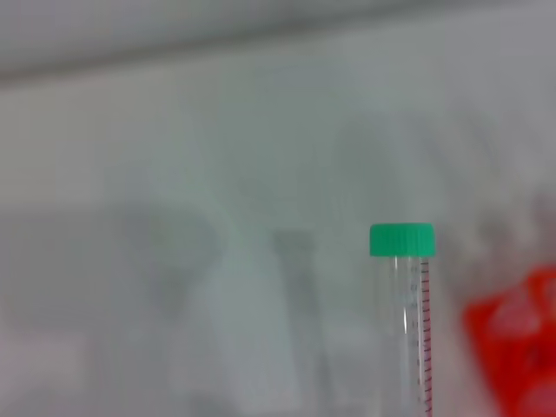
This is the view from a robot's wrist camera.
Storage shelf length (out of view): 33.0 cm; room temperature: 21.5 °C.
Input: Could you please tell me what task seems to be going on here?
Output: Possibly handling a lab tube
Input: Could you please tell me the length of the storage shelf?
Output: 33.0 cm
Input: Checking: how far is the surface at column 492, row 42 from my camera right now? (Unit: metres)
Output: 0.355
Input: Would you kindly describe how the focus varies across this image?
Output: The capped tube is fairly sharp, while the background and the red object at the right are blurry.
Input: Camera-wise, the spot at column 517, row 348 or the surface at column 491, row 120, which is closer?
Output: spot at column 517, row 348
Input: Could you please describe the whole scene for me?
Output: A clear tube with a green screw cap and reddish graduation marks stands upright in the lower right part of the view. Behind it is a plain, pale grey surface with soft shadows. A blurry, bright red object is partly visible at the right edge.
